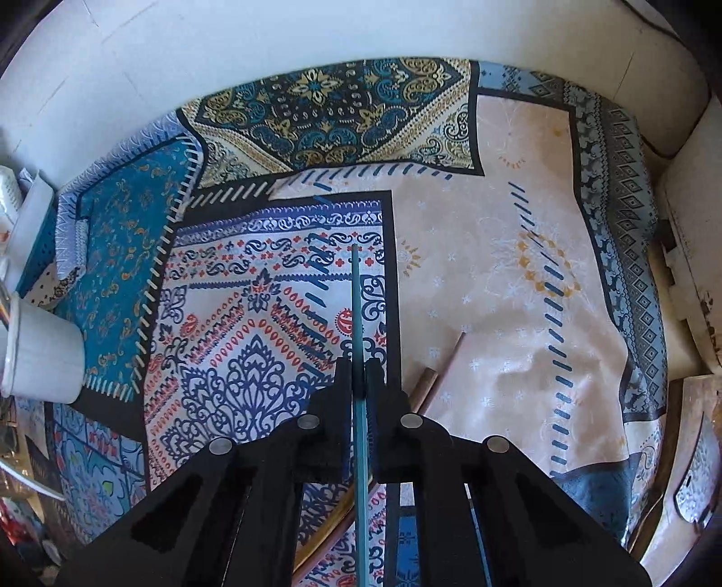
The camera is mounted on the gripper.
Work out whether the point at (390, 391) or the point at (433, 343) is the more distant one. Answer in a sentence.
The farther one is the point at (433, 343).
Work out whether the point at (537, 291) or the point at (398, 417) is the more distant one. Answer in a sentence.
The farther one is the point at (537, 291).
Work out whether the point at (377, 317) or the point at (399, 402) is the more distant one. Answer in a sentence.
The farther one is the point at (377, 317).
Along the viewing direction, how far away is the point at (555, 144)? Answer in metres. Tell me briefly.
0.160 metres from the camera.
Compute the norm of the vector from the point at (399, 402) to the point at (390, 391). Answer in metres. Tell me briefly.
0.007 metres
